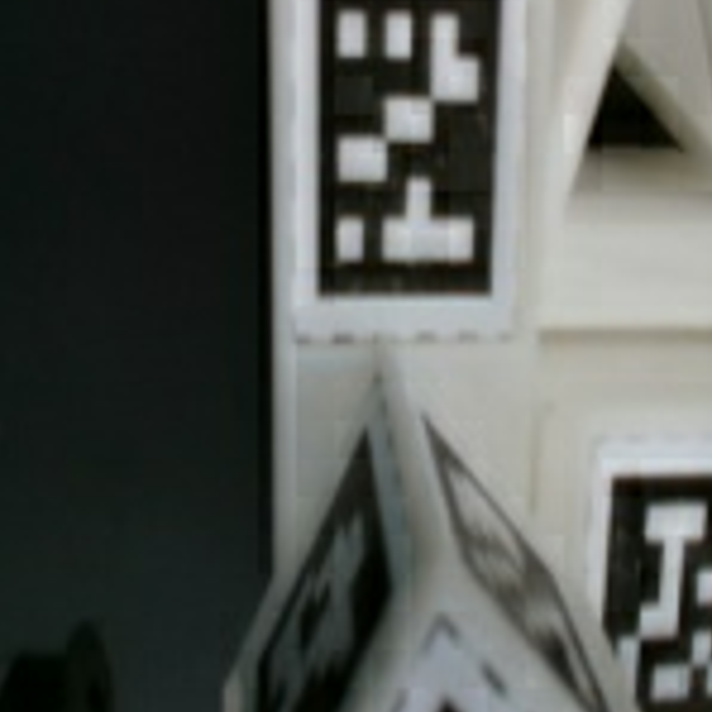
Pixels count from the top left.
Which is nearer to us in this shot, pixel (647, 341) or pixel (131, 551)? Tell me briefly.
Pixel (647, 341), it seems.
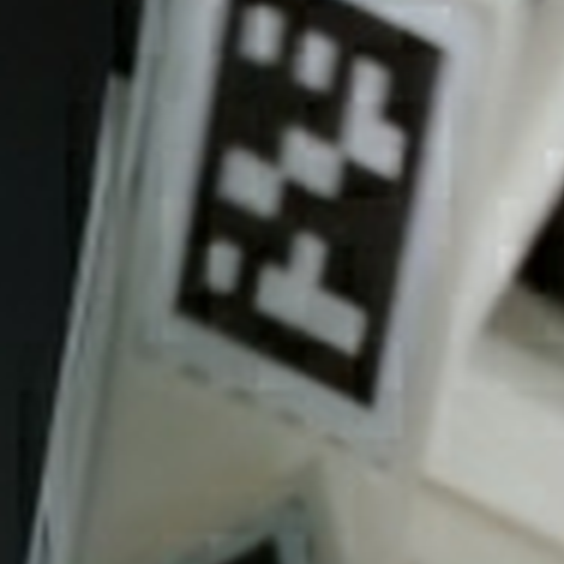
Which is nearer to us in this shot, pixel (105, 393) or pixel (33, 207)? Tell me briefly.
Pixel (105, 393), it seems.
